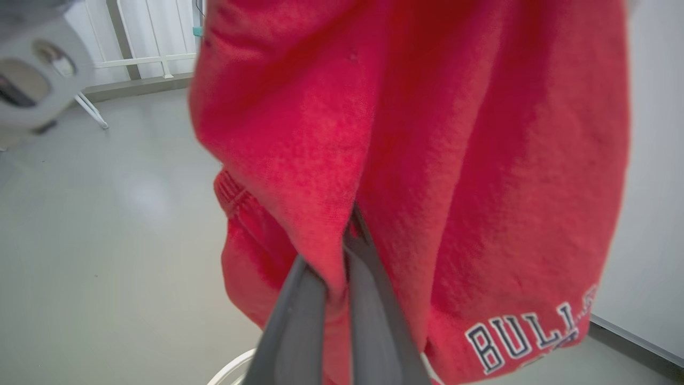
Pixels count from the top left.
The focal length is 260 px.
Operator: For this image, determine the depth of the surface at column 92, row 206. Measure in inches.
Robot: The depth is 36.8 in.
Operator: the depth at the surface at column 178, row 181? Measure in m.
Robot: Maybe 1.080 m.
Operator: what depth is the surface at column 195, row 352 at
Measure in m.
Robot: Somewhere near 0.527 m.
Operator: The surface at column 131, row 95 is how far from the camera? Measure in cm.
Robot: It's roughly 212.8 cm from the lens.
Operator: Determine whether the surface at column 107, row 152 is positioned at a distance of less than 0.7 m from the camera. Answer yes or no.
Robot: No
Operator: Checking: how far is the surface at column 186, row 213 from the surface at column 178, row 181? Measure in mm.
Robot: The distance is about 249 mm.
